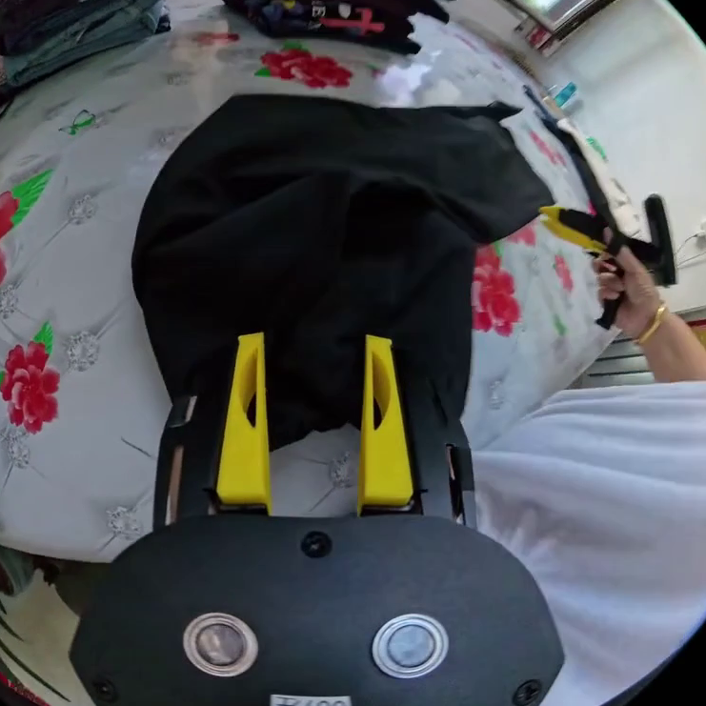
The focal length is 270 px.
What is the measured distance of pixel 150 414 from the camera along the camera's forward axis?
17.0 cm

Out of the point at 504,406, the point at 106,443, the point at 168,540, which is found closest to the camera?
the point at 168,540

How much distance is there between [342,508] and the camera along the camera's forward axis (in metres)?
0.220

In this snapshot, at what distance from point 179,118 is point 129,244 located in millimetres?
178

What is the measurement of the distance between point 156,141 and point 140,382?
0.259 metres

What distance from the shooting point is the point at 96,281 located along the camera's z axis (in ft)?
0.518

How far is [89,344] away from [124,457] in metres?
0.099

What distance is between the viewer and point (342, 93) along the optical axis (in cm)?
27.2

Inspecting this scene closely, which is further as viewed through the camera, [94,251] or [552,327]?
[552,327]

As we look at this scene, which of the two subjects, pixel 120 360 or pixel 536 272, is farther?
pixel 536 272

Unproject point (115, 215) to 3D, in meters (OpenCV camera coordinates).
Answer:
(-0.219, -0.127, 0.166)

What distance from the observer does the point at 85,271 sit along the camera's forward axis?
153 mm

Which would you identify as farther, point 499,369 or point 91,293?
point 499,369

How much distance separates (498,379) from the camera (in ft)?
1.025

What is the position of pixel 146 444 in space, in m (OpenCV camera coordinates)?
(-0.161, 0.076, 0.166)

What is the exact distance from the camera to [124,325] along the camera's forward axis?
0.168m

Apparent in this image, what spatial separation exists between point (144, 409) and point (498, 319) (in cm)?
40.3

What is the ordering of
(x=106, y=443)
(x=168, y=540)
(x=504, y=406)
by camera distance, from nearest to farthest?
1. (x=168, y=540)
2. (x=106, y=443)
3. (x=504, y=406)

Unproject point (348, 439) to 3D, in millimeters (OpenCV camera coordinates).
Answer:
(-3, 76, 229)

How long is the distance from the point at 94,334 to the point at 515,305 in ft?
1.621

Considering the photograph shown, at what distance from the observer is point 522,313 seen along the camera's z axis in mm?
353

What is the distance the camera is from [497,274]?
34.6cm

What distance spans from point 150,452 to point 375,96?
53.7 cm
